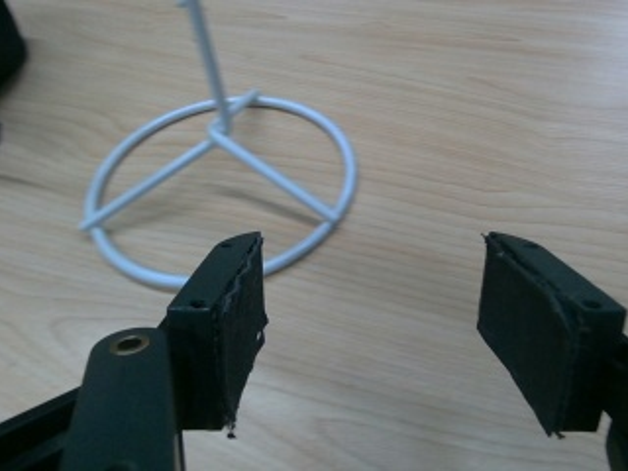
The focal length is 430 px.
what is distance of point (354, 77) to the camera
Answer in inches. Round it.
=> 11
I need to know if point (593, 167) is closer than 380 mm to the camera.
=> yes
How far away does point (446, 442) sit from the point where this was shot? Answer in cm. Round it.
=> 14
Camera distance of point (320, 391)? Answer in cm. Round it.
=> 15
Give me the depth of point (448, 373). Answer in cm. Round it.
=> 15
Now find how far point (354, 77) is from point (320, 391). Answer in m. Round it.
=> 0.20
